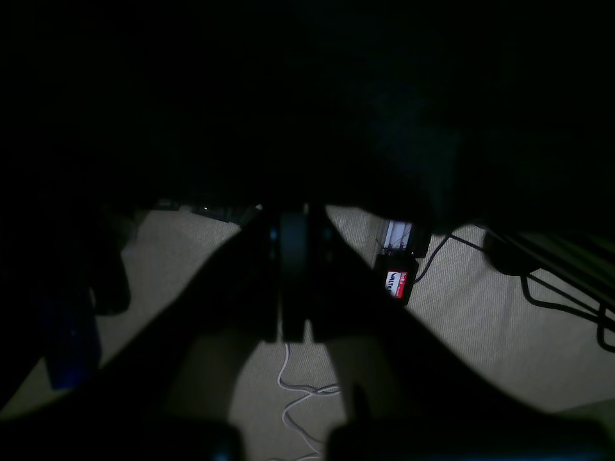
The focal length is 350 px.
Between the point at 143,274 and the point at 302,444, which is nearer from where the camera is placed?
the point at 143,274

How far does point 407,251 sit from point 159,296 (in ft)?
2.16

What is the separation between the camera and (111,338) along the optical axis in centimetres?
94.2

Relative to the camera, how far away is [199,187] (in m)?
0.08

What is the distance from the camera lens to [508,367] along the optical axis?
3.775 feet

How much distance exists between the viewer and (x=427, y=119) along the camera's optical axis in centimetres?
8.2

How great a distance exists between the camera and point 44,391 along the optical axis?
94.8cm

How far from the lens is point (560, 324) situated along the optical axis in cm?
110.5

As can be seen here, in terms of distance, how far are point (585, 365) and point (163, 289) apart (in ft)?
4.46

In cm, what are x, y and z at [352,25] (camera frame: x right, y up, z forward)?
(0.9, 4.2, 7.3)

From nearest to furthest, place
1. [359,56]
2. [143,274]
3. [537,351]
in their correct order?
[359,56] → [143,274] → [537,351]

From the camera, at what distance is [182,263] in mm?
883

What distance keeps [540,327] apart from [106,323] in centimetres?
127.9

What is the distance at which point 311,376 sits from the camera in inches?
45.82

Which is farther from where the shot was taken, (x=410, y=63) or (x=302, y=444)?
(x=302, y=444)

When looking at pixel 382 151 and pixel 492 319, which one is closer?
pixel 382 151

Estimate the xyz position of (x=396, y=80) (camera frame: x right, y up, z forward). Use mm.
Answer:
(19, 33, 78)

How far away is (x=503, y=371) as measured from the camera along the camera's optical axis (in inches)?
45.53

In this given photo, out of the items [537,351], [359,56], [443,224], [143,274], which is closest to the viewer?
[359,56]

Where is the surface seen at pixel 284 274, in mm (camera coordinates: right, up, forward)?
(-6, -12, 92)

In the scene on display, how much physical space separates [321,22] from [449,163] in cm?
4.4

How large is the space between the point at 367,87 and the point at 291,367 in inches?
46.13

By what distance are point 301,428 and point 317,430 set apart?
6.1cm
